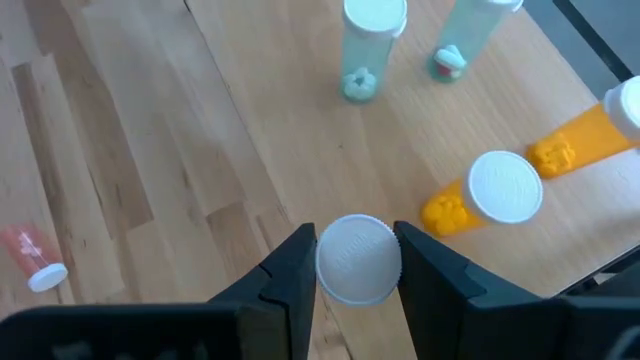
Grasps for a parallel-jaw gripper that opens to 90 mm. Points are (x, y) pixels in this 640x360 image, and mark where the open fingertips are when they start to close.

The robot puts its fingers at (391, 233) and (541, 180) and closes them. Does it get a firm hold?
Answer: Yes

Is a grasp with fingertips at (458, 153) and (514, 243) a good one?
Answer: Yes

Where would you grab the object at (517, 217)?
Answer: [[438, 157], [500, 256]]

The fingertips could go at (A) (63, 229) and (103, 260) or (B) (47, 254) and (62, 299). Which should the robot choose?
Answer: B

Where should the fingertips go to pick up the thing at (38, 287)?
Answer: [[43, 265], [66, 287]]

